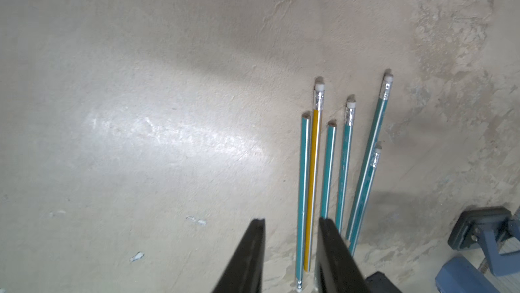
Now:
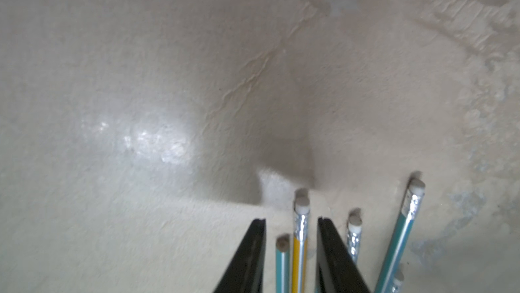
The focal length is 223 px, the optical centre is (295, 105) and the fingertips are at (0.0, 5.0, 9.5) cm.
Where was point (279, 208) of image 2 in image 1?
[305, 90]
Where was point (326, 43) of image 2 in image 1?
out of view
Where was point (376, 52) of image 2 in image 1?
out of view
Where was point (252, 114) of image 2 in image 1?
[291, 19]
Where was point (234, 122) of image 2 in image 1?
[280, 24]
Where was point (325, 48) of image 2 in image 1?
out of view
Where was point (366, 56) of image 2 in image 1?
out of view
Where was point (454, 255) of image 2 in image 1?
[413, 136]
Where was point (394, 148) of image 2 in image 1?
[374, 50]
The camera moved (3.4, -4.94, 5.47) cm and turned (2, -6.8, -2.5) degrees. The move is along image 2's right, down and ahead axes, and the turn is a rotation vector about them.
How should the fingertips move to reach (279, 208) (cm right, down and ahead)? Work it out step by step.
Same point in image 1: (305, 90)
Lens distortion: small
Without the rotation = (305, 90) rotated by (-2, 6.8, 2.5) degrees = (332, 99)
Shift in y = 99 - 208 = -109 px
Pixels from centre = 99 - 105 = -6 px
Depth = (focal length * move down - pixels from centre * move ahead) / shift = (223 * (-4.94) - (-6) * 5.47) / (-109) = (-1101.62 - (-32.82)) / (-109) = -1068.8 / (-109) = 9.8 cm
Right of the camera ~ -0.7 cm
Down from the camera ~ 4.2 cm
From the fingertips = (right, down, depth) - fingertips = (-0.7, 4.2, 9.8) - (0.0, 5.0, 9.5) = (-0.7, -0.8, 0.3) cm
If I closed now, would that point be between the fingertips? maybe
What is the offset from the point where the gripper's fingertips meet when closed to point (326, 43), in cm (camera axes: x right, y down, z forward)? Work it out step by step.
Same point in image 1: out of view, so can't triangulate
Depth ~ 8.5 cm
Right of the camera ~ 1.2 cm
Down from the camera ~ -2.2 cm
From the fingertips = (right, down, depth) - fingertips = (1.2, -2.2, 8.5) - (0.0, 5.0, 9.5) = (1.2, -7.2, -1.0) cm
If I closed now, would that point be between the fingertips? no
